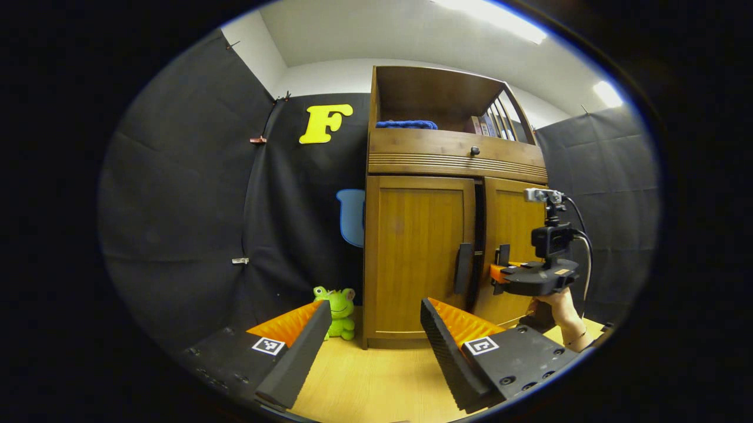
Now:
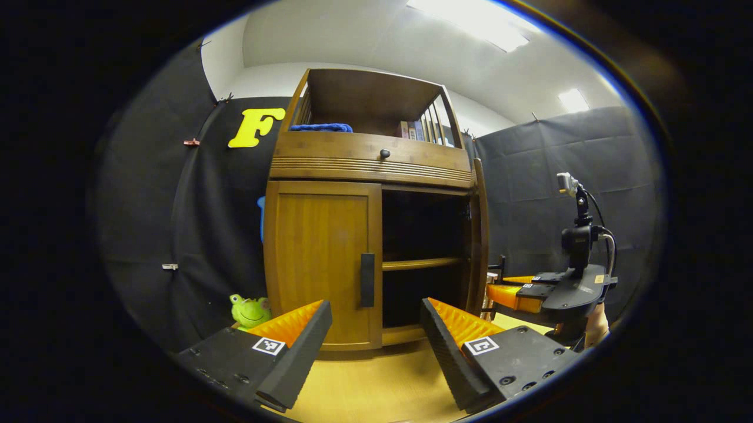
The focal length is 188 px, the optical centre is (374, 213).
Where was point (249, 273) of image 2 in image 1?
[327, 265]
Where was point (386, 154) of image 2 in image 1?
[475, 151]
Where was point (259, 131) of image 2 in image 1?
[329, 127]
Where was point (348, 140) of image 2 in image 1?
[438, 137]
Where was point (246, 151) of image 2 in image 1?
[319, 147]
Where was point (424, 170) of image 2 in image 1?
[508, 166]
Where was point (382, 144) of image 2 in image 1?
[469, 141]
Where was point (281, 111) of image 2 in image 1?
[348, 107]
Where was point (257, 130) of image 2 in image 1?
[327, 126]
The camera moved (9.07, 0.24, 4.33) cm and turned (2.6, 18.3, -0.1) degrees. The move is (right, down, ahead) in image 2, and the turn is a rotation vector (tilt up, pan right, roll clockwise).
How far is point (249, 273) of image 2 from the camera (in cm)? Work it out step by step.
Match in image 1: (327, 265)
Lens distortion: too large to triangulate
Estimated depth ≈ 72.0 cm
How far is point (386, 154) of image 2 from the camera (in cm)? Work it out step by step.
Match in image 1: (475, 151)
Lens distortion: too large to triangulate
Estimated depth ≈ 44.8 cm
